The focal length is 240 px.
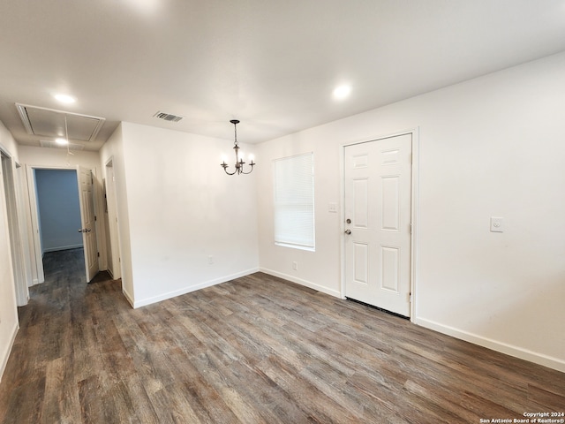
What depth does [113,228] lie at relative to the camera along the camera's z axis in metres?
4.16

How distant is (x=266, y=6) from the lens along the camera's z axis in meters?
1.28

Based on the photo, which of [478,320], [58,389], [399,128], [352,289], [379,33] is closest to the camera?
[379,33]

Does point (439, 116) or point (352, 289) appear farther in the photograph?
point (352, 289)

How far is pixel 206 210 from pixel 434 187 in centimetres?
313

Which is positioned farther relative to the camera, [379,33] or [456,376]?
[456,376]

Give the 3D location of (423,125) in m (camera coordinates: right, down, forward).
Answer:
(1.47, -0.90, 2.45)

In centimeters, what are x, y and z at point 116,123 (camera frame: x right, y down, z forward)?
(-217, -116, 307)

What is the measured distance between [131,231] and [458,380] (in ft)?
12.1

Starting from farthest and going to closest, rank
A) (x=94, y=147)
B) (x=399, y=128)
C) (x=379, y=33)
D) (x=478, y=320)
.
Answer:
1. (x=94, y=147)
2. (x=399, y=128)
3. (x=478, y=320)
4. (x=379, y=33)

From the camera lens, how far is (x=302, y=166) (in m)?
3.72

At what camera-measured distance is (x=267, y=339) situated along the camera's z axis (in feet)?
7.80

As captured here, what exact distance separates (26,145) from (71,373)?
13.9 ft

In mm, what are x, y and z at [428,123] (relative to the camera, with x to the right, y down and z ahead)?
(1500, -911, 2416)

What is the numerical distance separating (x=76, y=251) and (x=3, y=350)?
5846mm

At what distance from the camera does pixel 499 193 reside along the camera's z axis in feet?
6.76

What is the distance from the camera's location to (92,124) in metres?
3.06

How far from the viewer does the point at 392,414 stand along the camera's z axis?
153cm

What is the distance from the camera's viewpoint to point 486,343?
2148mm

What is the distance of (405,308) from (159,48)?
131 inches

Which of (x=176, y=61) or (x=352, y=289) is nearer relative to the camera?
(x=176, y=61)

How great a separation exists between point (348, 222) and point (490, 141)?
162 centimetres

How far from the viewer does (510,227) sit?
6.63 ft
